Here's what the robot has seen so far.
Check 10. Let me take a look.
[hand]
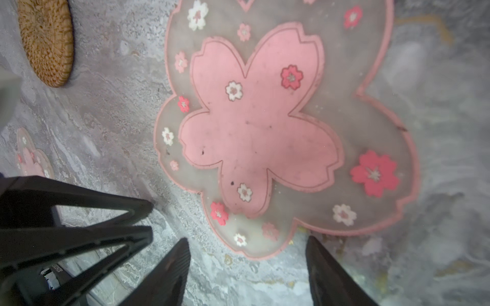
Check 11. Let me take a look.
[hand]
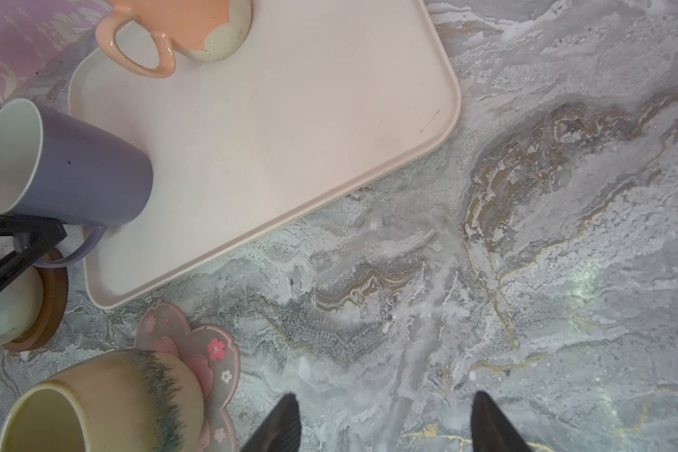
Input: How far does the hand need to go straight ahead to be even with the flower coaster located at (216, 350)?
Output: Projected onto the approach axis, the distance from the fingertips to the flower coaster located at (216, 350) comes to 135 mm.
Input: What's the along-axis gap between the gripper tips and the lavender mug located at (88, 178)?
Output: The approach-axis offset between the TCP and the lavender mug located at (88, 178) is 191 mm.
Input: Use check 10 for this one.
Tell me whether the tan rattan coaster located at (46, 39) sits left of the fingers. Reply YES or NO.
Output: YES
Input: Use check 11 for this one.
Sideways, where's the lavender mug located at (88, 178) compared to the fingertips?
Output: The TCP must translate sideways to align with the lavender mug located at (88, 178), by 237 mm to the left.
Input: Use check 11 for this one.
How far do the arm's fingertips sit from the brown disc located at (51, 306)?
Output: The separation between the fingertips and the brown disc located at (51, 306) measures 414 mm.
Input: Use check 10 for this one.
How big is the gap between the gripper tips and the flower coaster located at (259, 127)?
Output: Measured from the fingertips, the flower coaster located at (259, 127) is 63 mm away.
